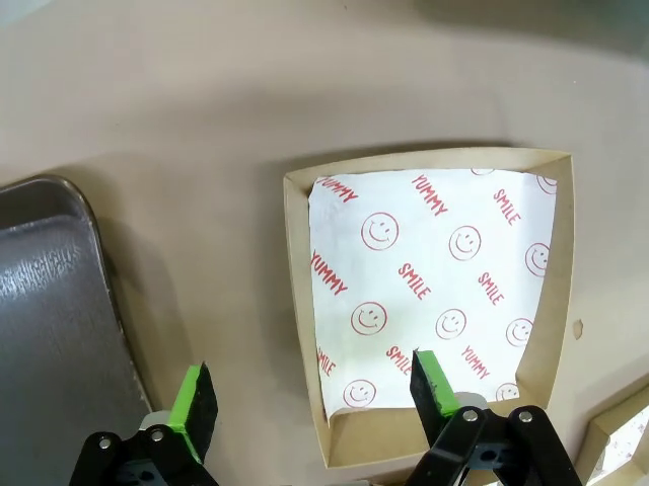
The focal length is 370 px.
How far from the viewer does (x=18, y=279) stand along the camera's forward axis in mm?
157

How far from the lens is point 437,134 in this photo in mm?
166

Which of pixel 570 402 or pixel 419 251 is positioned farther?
pixel 570 402

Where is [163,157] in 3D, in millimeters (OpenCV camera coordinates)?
(-72, -43, 157)

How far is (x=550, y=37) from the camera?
6.25 inches

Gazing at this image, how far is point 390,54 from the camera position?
0.513ft

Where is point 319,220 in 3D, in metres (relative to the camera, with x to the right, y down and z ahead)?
(0.001, -0.014, 0.170)

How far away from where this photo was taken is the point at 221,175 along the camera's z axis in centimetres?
16.2

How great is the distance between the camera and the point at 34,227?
153mm

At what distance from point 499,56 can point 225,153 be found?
15.0cm

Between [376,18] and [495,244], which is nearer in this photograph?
[376,18]

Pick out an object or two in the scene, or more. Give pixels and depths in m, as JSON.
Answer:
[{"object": "brown tray", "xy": [51, 305], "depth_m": 0.161}, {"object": "empty lined box", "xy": [436, 273], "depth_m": 0.180}]

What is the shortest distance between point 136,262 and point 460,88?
0.183 metres

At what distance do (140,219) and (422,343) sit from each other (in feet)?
0.516

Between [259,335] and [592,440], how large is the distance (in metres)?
0.286

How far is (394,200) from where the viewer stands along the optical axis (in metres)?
0.170

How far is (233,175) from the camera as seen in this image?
162mm

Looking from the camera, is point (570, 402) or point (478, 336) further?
point (570, 402)
